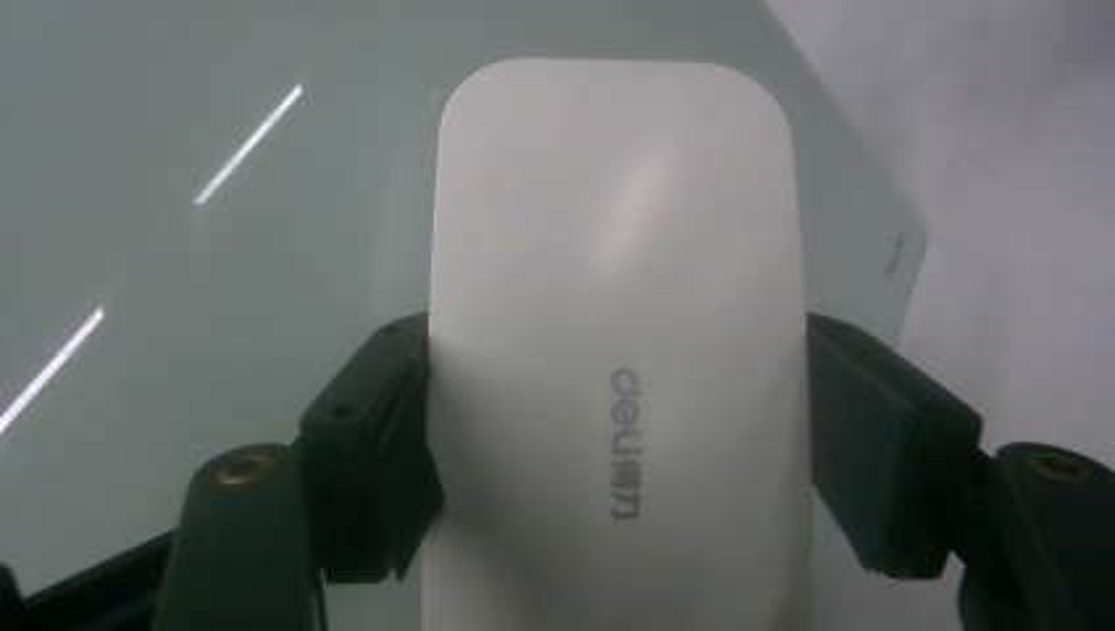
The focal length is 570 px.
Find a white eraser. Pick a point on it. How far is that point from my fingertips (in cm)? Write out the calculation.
Where the fingertips would meet: pixel (606, 353), depth ≈ 11.4 cm
White eraser: pixel (621, 400), depth ≈ 8.4 cm
Forward = object depth - fingertip depth = 8.4 - 11.4 = -3.0 cm
Right of the fingertips ≈ 0.0 cm
Down from the fingertips ≈ 0.5 cm
Total distance = √(forward² + right² + down²) = √((-3.0)² + 0.0² + 0.5²) = 3.0 cm
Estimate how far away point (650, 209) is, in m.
0.089
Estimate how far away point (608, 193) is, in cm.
8.9
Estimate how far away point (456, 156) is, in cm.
9.5
